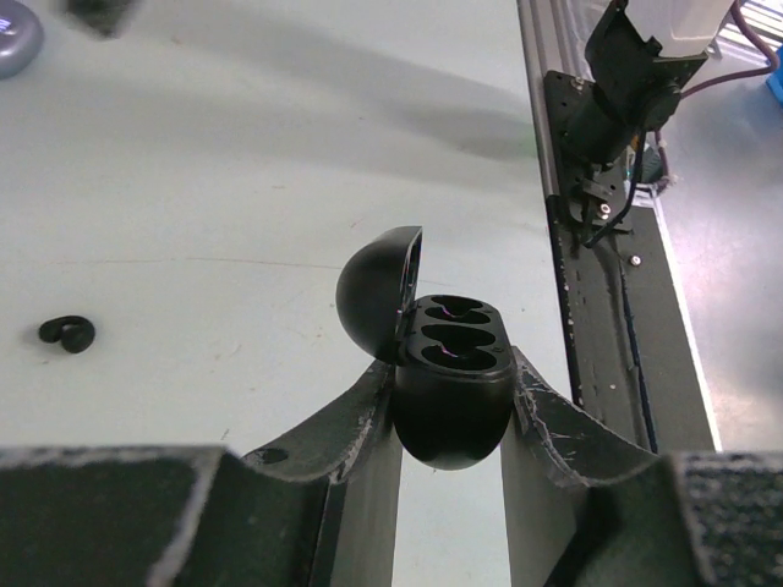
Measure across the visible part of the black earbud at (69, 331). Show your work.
Physical span ≈ 2.7 cm
Opposite edges: (45, 322), (91, 341)
Apparent span = √((91 − 45)² + (341 − 322)²) = 50 px
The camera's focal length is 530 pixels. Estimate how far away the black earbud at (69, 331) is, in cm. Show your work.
Distance = focal length × physical span / apparent span = 530 × 2.7 / 50 = 28.6 cm
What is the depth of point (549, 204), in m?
0.493
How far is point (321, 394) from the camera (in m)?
0.343
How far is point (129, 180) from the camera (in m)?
0.364
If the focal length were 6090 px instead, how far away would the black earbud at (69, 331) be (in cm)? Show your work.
Distance = focal length × physical span / apparent span = 6090 × 2.7 / 50 = 328.9 cm
